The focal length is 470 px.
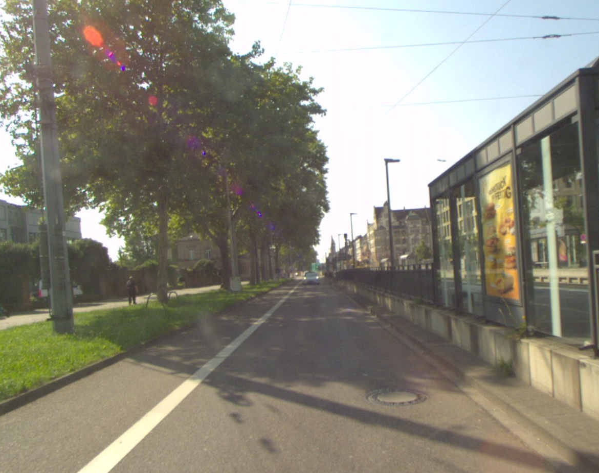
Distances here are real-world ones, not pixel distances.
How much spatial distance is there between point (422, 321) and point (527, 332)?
4.71m

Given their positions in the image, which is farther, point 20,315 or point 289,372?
point 20,315

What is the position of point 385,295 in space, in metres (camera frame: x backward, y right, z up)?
(-16.37, 3.10, -2.14)

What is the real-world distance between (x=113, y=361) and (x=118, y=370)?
0.47 metres

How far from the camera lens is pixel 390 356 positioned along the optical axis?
817 centimetres

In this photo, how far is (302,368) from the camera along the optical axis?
24.9 feet

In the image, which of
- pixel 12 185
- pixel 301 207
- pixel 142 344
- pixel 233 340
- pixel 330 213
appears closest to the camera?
pixel 142 344

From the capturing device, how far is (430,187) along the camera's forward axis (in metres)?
9.36

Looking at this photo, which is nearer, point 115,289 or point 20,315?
point 20,315

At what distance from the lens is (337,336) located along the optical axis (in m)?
11.2

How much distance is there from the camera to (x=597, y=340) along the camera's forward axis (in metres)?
3.83

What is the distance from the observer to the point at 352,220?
31116mm

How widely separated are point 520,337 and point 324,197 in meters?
47.4

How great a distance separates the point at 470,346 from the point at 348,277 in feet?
93.5

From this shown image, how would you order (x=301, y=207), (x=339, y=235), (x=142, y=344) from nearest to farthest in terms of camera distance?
(x=142, y=344)
(x=339, y=235)
(x=301, y=207)

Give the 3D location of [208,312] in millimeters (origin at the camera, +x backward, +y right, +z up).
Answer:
(-16802, -3215, -2790)

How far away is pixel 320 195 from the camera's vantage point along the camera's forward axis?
5277 cm

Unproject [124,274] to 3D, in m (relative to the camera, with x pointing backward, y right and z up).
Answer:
(-39.39, -14.46, -3.33)

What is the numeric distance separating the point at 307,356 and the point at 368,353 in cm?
115

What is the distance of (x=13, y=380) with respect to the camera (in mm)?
6892

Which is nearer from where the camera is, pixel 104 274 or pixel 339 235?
pixel 104 274

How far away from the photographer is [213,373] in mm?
7654

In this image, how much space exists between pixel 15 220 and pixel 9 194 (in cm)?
7500
